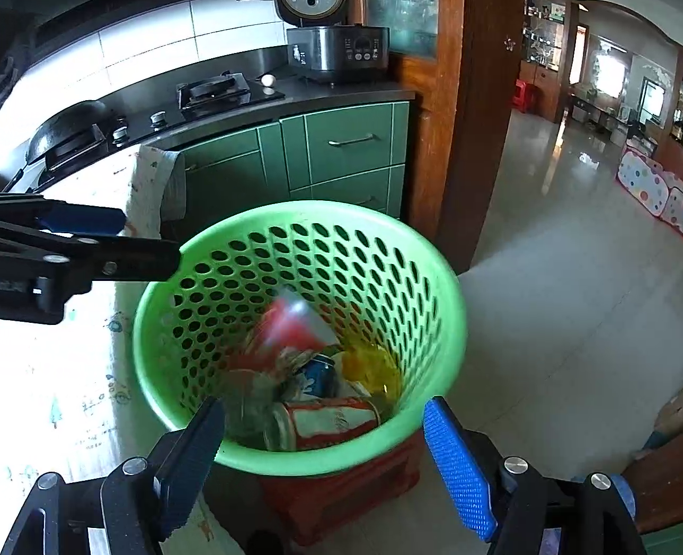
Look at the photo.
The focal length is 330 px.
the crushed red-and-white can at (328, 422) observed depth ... 11.5 in
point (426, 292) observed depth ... 11.6 in
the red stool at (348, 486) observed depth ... 15.8 in
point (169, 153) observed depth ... 23.2 in
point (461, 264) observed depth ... 51.9 in
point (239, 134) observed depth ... 27.3 in
